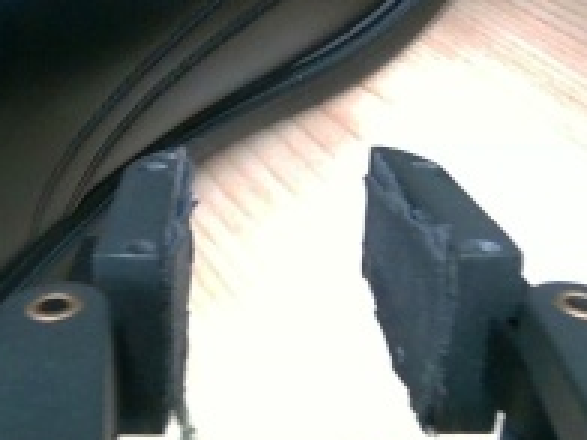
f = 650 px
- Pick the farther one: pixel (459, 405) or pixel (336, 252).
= pixel (336, 252)
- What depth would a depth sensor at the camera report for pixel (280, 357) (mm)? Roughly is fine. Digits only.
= 164
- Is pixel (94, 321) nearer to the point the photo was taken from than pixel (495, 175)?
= Yes
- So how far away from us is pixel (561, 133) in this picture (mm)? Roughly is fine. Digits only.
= 175
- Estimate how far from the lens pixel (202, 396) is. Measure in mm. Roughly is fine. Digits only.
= 163
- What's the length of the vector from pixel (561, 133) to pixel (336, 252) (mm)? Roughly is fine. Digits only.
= 66
